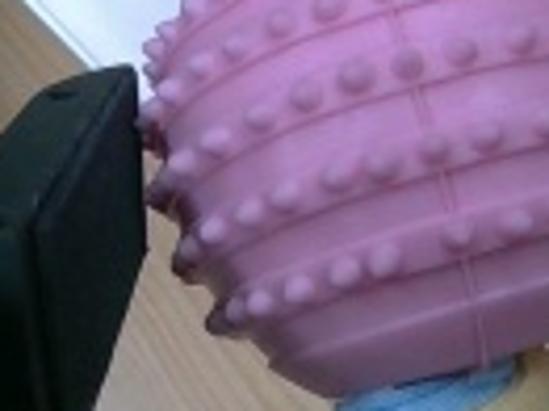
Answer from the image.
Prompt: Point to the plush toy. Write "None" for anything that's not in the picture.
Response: None

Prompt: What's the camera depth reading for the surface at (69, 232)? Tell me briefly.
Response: 78 mm.

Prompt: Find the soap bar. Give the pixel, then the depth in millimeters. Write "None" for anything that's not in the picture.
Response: None

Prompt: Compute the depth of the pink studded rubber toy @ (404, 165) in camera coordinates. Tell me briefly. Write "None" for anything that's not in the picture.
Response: 76 mm.

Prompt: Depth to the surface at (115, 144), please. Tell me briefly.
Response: Close to 92 mm.

